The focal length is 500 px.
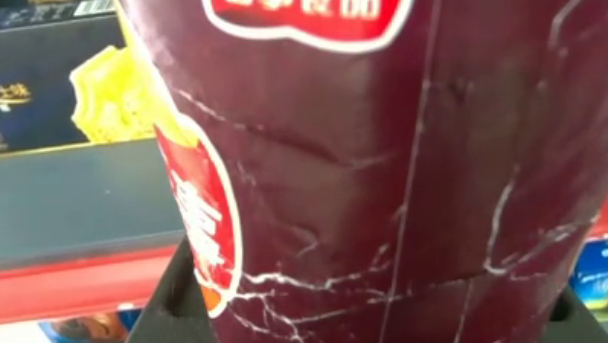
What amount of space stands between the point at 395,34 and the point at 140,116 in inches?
13.93

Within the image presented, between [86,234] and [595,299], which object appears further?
[595,299]

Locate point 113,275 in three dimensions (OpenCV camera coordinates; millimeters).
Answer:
(-123, 67, 320)

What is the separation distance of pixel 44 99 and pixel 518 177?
1.214 feet

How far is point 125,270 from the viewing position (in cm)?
31.9

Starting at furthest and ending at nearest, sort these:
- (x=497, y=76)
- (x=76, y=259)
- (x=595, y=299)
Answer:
(x=595, y=299), (x=76, y=259), (x=497, y=76)

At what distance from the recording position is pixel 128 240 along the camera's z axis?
1.049ft

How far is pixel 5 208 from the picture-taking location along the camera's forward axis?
0.353 metres

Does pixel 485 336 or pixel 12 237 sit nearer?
pixel 485 336

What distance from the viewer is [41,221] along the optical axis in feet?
1.112

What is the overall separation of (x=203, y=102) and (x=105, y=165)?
0.355 m

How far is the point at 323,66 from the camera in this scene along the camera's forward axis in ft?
0.127

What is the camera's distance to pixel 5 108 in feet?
1.173

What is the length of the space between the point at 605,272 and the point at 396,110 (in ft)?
2.109

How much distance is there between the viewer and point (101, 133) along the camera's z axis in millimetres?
376

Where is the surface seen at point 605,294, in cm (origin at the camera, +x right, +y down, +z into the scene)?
(37.1, 15.2, 60.3)

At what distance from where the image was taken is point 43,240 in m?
0.328

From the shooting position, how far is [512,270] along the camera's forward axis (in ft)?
0.171

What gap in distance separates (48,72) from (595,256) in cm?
59.4

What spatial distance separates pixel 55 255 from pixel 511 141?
13.15 inches

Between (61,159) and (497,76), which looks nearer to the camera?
(497,76)

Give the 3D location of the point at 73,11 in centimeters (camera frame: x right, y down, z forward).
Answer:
(-14.6, -10.1, 32.1)

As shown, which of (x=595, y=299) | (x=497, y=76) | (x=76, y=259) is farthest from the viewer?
(x=595, y=299)
